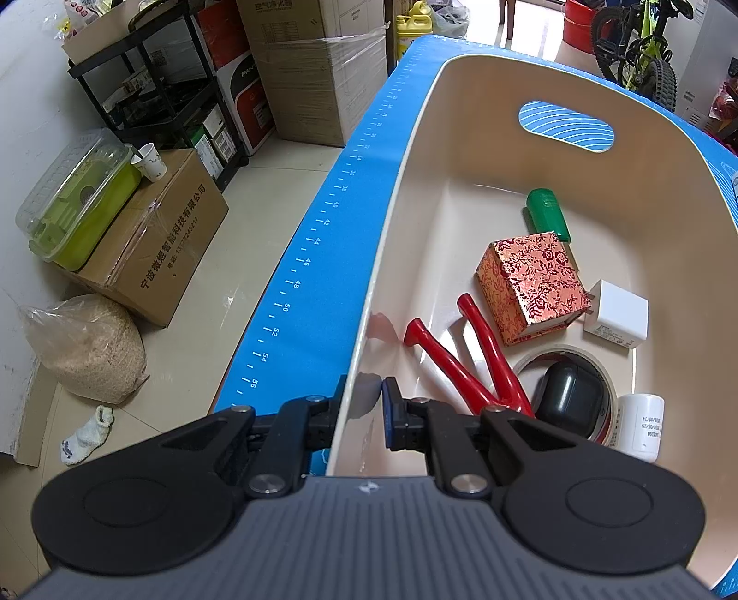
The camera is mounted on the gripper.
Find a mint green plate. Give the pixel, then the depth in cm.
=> No mint green plate in view, so I can't say.
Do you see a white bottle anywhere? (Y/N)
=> Y
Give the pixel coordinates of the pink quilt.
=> I can't find the pink quilt in this picture.
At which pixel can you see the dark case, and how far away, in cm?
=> (572, 402), 17cm
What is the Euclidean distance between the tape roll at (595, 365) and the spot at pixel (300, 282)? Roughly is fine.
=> 21cm
